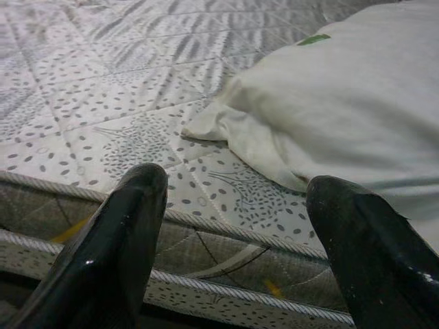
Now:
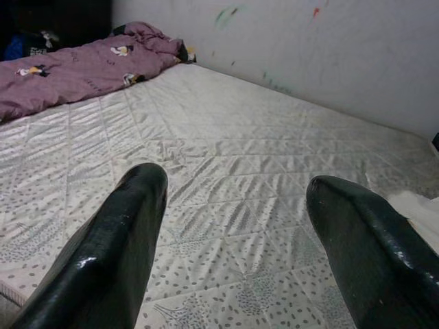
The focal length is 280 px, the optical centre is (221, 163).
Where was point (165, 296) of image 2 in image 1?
[106, 119]
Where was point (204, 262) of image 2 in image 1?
[152, 86]
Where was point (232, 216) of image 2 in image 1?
[178, 47]
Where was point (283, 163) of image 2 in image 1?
[232, 3]
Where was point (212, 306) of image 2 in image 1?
[169, 122]
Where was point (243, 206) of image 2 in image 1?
[191, 39]
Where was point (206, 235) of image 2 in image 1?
[149, 64]
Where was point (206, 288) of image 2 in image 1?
[158, 108]
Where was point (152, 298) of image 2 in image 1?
[89, 122]
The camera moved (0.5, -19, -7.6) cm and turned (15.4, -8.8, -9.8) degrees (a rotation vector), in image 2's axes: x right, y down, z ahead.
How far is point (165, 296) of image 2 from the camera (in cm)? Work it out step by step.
Match in image 1: (106, 119)
Lens distortion: small
Without the rotation = (106, 119) rotated by (-15.4, 8.8, 9.8) degrees = (157, 181)
Parallax in y = 181 − 296 = -115 px
Pixels from centre = 181 − 163 = 18 px
Depth = (focal length × move down − pixels from centre × move ahead) ÷ parallax = (280 × (-19) − 18 × (-7.6)) ÷ (-115) = (-5320 − (-136.8)) ÷ (-115) = -5183.2 ÷ (-115) = 45.1 cm
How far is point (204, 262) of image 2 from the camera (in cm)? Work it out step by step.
Match in image 1: (152, 86)
Lens distortion: small
Without the rotation = (152, 86) rotated by (-15.4, 8.8, 9.8) degrees = (205, 157)
Parallax in y = 157 − 262 = -105 px
Pixels from centre = 157 − 163 = -6 px
Depth = (focal length × move down − pixels from centre × move ahead) ÷ parallax = (280 × (-19) − (-6) × (-7.6)) ÷ (-105) = (-5320 − 45.6) ÷ (-105) = -5365.6 ÷ (-105) = 51.1 cm
